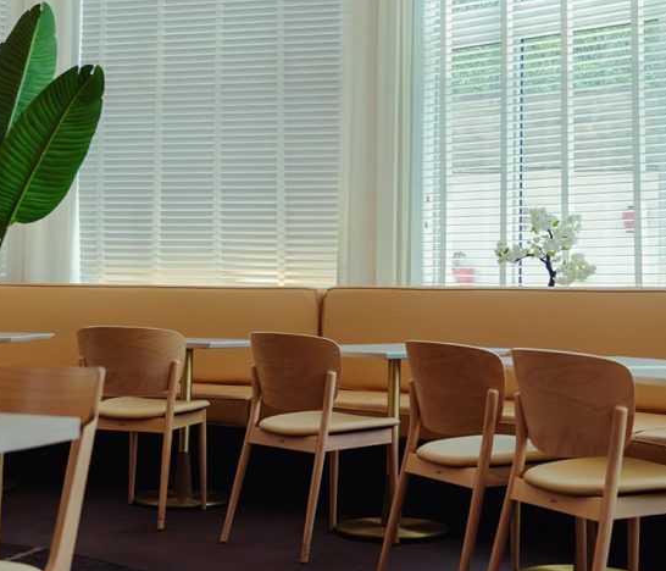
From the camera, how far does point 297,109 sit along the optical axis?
6091mm

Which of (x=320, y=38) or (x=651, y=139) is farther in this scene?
(x=320, y=38)

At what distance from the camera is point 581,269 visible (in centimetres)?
494

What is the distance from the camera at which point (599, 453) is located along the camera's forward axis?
2.67 metres

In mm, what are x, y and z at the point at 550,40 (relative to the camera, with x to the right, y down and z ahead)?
(1121, -1261, 5476)

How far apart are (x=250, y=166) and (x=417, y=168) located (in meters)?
1.01

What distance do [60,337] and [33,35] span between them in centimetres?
236

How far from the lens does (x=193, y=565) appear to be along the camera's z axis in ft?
12.2

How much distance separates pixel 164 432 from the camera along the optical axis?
444cm

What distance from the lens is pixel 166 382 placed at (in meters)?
4.44

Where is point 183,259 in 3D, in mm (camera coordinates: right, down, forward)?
(-886, -156, 6310)

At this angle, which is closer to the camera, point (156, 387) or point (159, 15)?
point (156, 387)

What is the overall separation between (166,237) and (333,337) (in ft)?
4.89

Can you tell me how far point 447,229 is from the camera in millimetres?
5715

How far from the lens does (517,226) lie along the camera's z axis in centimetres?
551

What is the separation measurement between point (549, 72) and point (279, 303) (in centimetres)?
182

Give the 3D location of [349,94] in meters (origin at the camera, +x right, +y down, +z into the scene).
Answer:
(0.09, -1.05, 5.85)

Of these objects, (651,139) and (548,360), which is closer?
(548,360)

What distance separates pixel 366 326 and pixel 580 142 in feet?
4.67

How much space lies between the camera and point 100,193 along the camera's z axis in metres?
6.42

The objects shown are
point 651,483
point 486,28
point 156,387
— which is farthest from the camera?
point 486,28

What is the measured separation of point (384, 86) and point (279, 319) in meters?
1.39

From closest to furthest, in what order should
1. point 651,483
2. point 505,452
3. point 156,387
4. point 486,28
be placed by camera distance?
point 651,483, point 505,452, point 156,387, point 486,28
